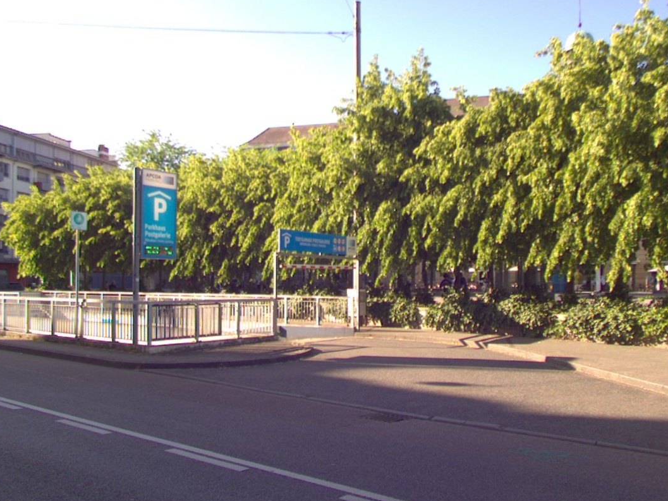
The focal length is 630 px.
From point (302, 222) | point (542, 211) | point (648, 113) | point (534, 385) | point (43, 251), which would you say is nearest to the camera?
point (534, 385)

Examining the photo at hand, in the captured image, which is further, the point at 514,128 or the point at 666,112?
the point at 514,128

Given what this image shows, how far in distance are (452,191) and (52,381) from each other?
37.8 feet

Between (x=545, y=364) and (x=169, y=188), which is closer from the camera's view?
(x=545, y=364)

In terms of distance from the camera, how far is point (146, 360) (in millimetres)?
12336

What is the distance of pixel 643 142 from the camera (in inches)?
618

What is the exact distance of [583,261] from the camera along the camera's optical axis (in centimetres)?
1484

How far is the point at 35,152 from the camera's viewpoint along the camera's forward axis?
239 ft

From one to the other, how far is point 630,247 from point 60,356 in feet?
41.1

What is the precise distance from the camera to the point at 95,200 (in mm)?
32696

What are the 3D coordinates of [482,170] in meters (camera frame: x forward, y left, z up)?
(18.16, -4.18, 2.19)

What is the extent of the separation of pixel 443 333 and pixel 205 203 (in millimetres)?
13730

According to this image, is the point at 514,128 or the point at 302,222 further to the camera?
the point at 302,222

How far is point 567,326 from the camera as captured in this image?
51.5ft

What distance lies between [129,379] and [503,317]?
10338 millimetres

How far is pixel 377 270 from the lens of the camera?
68.8ft

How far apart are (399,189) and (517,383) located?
10403mm

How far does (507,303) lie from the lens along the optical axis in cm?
1776

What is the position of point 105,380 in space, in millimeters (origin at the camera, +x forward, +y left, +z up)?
(10382, 3853, -2135)

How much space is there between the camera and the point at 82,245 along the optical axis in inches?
1277

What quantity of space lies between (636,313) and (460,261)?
4.59 metres

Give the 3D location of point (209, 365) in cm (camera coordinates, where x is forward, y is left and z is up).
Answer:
(1176, 236, -212)

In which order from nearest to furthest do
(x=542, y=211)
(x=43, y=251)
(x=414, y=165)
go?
1. (x=542, y=211)
2. (x=414, y=165)
3. (x=43, y=251)
